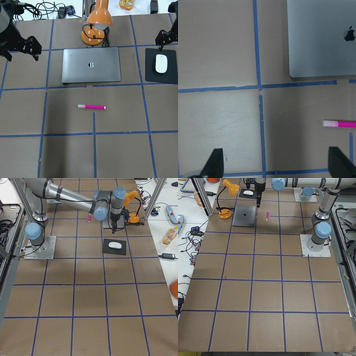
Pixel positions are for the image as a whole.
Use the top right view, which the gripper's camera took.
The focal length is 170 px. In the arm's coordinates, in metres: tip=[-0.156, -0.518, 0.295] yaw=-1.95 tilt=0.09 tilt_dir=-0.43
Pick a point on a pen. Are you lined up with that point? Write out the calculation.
Pen: at (348, 125)
Spot straight below the gripper: (266, 108)
Error right in the picture ≈ 0.218 m
Error up in the picture ≈ -0.049 m
Picture right, in the arm's axes = (cos(yaw), sin(yaw)) = (cos(-1.95), sin(-1.95)) = (-0.370, -0.929)
Picture up, in the arm's axes = (-sin(yaw), cos(yaw)) = (0.929, -0.370)
Move = error right × picture right + error up × picture up = 0.218 × (-0.370, -0.929) + (-0.049) × (0.929, -0.370) = (-0.126, -0.184) m
Target = tip + move = (-0.156, -0.518) + (-0.126, -0.184) = (-0.282, -0.702) m
Length of the move = √((-0.126)² + (-0.184)²) = 0.223 m
Lined up (within 0.02 m)? 0.223 ≥ 0.02, so no
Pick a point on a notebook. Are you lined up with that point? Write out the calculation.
Notebook: at (334, 37)
Spot straight below the gripper: (266, 108)
Error right in the picture ≈ 0.180 m
Error up in the picture ≈ 0.183 m
Picture right, in the arm's axes = (cos(yaw), sin(yaw)) = (cos(-1.95), sin(-1.95)) = (-0.370, -0.929)
Picture up, in the arm's axes = (-sin(yaw), cos(yaw)) = (0.929, -0.370)
Move = error right × picture right + error up × picture up = 0.180 × (-0.370, -0.929) + 0.183 × (0.929, -0.370) = (0.103, -0.235) m
Target = tip + move = (-0.156, -0.518) + (0.103, -0.235) = (-0.053, -0.753) m
Length of the move = √(0.103² + (-0.235)²) = 0.257 m
Lined up (within 0.02 m)? 0.257 ≥ 0.02, so no
